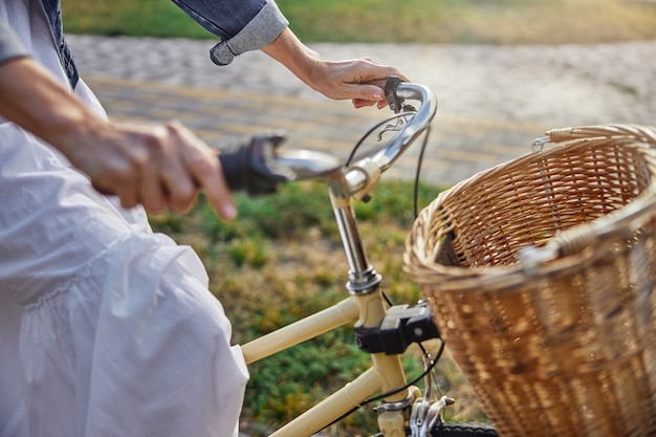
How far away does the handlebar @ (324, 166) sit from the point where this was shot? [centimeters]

154.7 centimeters.

